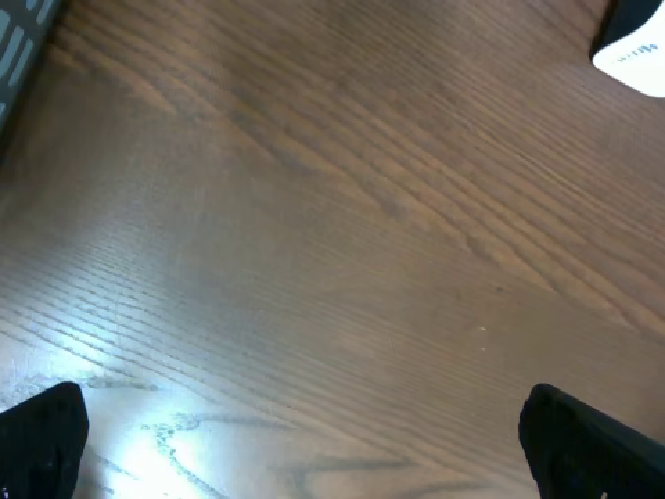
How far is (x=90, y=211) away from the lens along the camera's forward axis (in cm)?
28.5

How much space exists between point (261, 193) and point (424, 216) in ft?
0.43

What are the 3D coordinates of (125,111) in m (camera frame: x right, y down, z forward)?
(-0.135, -0.090, 0.283)

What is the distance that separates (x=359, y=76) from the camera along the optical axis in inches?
12.90

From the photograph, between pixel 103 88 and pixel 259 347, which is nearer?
pixel 103 88

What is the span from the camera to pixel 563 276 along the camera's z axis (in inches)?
16.01

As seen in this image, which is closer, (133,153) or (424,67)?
(133,153)

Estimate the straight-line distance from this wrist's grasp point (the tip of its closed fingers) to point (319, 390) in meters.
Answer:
0.27

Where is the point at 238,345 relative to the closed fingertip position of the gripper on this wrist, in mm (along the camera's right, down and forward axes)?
(-61, 37, 232)

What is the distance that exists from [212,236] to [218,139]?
6.7 cm

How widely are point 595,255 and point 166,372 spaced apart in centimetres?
37.4

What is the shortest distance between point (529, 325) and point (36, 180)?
39.8cm

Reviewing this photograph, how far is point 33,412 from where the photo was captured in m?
0.07

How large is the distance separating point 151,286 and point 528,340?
0.32 m

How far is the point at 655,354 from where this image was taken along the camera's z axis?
453 millimetres

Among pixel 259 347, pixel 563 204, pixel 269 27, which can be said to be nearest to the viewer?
pixel 269 27

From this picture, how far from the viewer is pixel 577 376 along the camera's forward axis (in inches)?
16.79

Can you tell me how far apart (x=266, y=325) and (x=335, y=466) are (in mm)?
135

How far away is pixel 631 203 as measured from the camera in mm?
418

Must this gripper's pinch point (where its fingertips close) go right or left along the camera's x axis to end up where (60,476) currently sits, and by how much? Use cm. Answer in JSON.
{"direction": "left", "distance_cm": 4.5}

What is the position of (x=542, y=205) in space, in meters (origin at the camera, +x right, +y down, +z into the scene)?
(0.175, -0.037, 0.390)

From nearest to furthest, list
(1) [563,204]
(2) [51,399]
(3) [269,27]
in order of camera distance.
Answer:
1. (2) [51,399]
2. (3) [269,27]
3. (1) [563,204]

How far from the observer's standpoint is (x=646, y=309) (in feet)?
1.45

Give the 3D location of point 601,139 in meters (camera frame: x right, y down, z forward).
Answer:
(0.230, -0.094, 0.399)

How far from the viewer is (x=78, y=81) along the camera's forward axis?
10.74 inches

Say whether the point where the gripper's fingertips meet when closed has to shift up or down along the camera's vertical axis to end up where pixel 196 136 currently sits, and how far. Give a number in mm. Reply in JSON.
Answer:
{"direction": "up", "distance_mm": 110}

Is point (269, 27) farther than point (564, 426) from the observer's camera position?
Yes
